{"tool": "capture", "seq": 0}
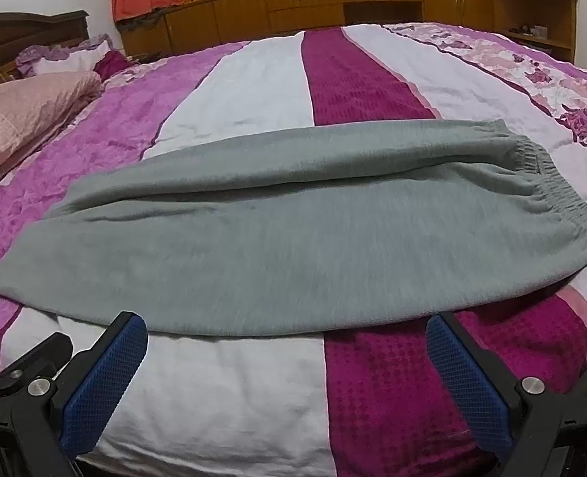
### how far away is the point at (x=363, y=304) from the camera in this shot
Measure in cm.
Approximately 21.2 centimeters

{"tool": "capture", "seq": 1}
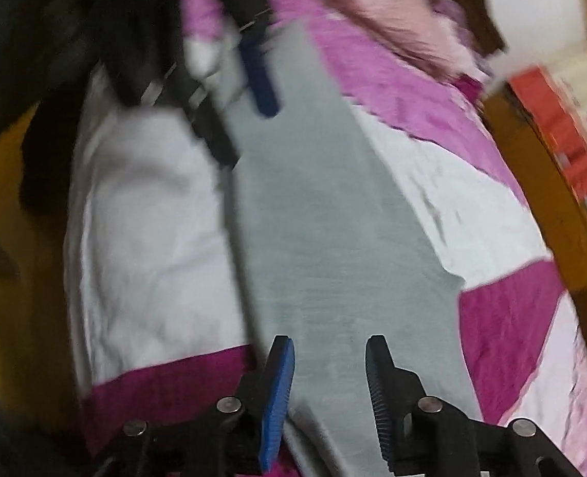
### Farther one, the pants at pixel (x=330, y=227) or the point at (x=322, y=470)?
The pants at pixel (x=330, y=227)

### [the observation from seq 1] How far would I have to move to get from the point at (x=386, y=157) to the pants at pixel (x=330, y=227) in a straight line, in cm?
Approximately 18.5 centimeters

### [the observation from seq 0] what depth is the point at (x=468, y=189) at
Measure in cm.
Approximately 28.0 centimeters

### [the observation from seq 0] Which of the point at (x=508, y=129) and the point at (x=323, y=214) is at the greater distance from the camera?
The point at (x=508, y=129)

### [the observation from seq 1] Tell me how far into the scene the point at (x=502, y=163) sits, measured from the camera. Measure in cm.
Approximately 124.8 centimeters

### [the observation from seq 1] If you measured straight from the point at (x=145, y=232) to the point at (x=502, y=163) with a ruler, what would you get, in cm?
Approximately 157.0 centimeters

